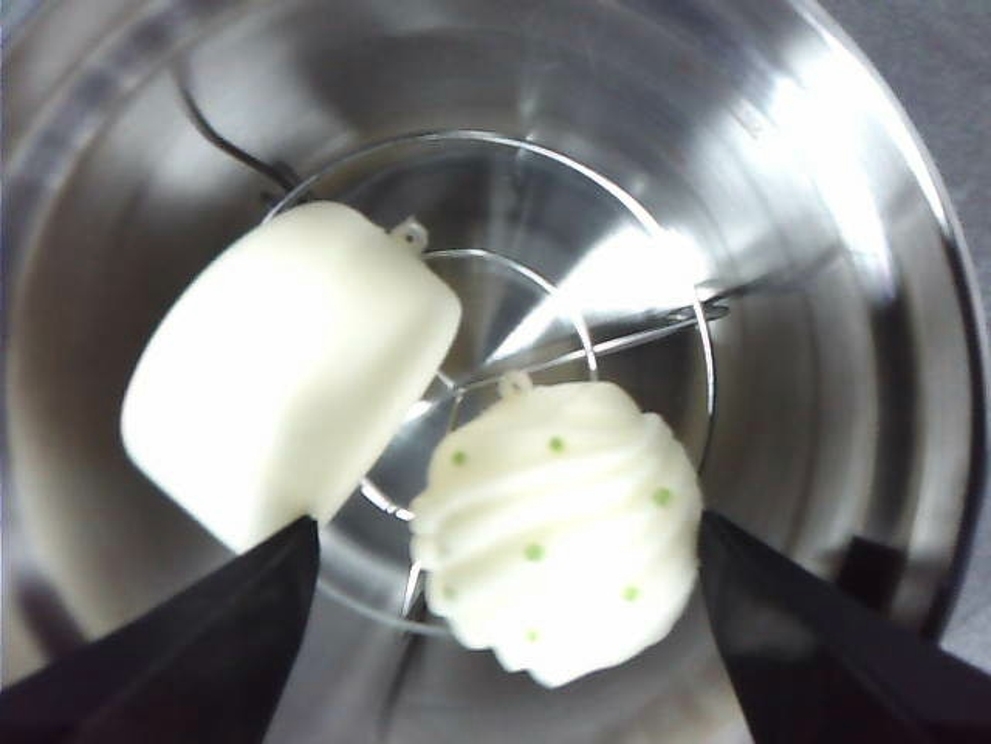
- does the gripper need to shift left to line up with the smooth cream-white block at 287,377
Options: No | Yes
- Yes
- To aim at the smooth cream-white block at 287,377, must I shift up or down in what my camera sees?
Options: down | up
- up
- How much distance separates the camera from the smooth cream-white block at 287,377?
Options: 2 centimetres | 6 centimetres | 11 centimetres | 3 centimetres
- 11 centimetres
